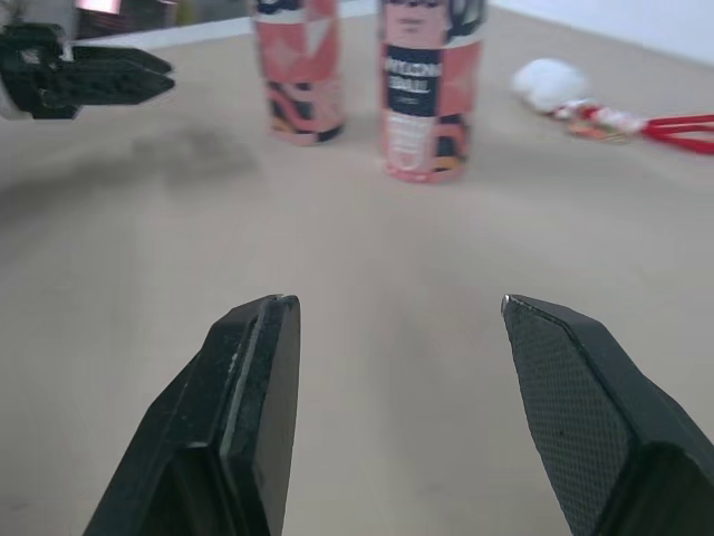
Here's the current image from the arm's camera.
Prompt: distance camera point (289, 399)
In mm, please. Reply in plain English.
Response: Estimated at 82 millimeters.

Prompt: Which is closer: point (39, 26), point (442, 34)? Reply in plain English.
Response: That's point (442, 34).

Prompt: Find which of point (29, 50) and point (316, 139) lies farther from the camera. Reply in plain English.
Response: Farther: point (316, 139)

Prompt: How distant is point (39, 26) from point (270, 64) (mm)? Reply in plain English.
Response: Looks like 152 millimeters.

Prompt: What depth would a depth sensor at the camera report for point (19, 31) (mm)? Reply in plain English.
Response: The depth is 284 millimeters.

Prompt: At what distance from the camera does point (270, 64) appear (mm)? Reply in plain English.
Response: I'd estimate 337 millimeters.

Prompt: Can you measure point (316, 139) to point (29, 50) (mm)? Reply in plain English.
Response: Close to 199 millimeters.

